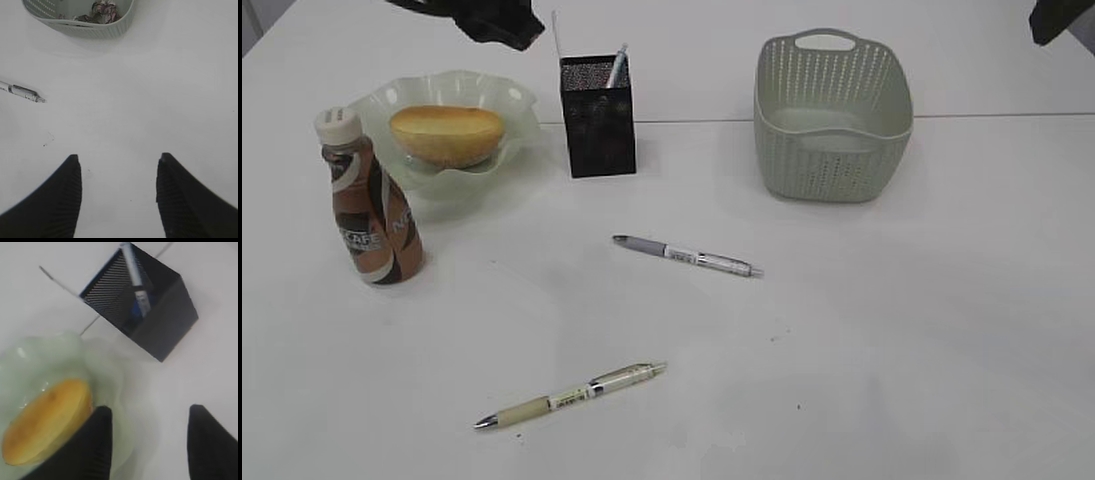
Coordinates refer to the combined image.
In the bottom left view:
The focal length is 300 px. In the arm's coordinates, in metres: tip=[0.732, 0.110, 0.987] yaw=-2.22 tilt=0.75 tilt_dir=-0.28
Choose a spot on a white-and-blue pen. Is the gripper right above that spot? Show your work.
White-and-blue pen: pixel (134, 283)
Where the gripper would land: (212, 440)
Offset right in the image ≈ -0.056 m
Offset up in the image ≈ 0.145 m
Image right, in the arm's axes = (cos(yaw), sin(yaw)) = (cos(-2.22), sin(-2.22)) = (-0.605, -0.797)
Image up, in the arm's axes = (-sin(yaw), cos(yaw)) = (0.797, -0.605)
Move = offset right · image right + offset up · image up = -0.056 · (-0.605, -0.797) + 0.145 · (0.797, -0.605) = (0.149, -0.043) m
New position = tip + move = (0.732, 0.110) + (0.149, -0.043) = (0.881, 0.067) m
Length of the move = √(0.149² + (-0.043)²) = 0.155 m
Lined up (within 0.02 m)? 0.155 ≥ 0.02, so no
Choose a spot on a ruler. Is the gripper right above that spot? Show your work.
Ruler: pixel (60, 281)
Where the gripper would land: (212, 440)
Offset right in the image ≈ -0.199 m
Offset up in the image ≈ 0.216 m
Image right, in the arm's axes = (cos(yaw), sin(yaw)) = (cos(-2.22), sin(-2.22)) = (-0.605, -0.797)
Image up, in the arm's axes = (-sin(yaw), cos(yaw)) = (0.797, -0.605)
Move = offset right · image right + offset up · image up = -0.199 · (-0.605, -0.797) + 0.216 · (0.797, -0.605) = (0.293, 0.028) m
New position = tip + move = (0.732, 0.110) + (0.293, 0.028) = (1.025, 0.138) m
Length of the move = √(0.293² + 0.028²) = 0.294 m
Lined up (within 0.02 m)? 0.294 ≥ 0.02, so no
